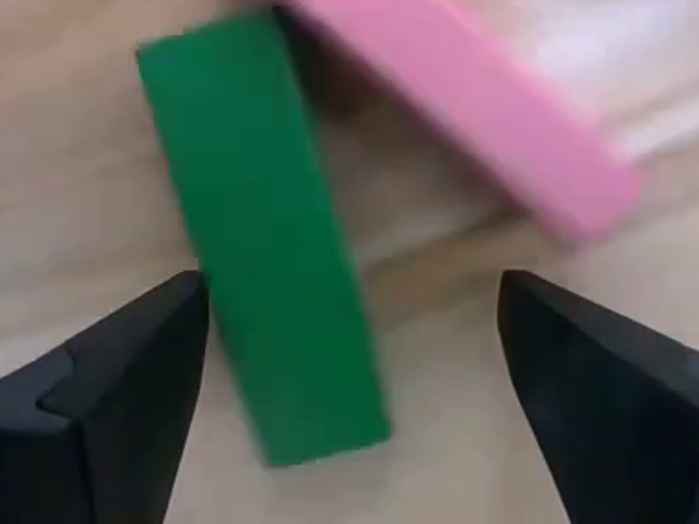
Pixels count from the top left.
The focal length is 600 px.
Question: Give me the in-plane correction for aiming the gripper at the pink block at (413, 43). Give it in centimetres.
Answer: 0.6 to the right; 4.6 up

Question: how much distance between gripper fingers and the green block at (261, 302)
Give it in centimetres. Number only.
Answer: 1.9

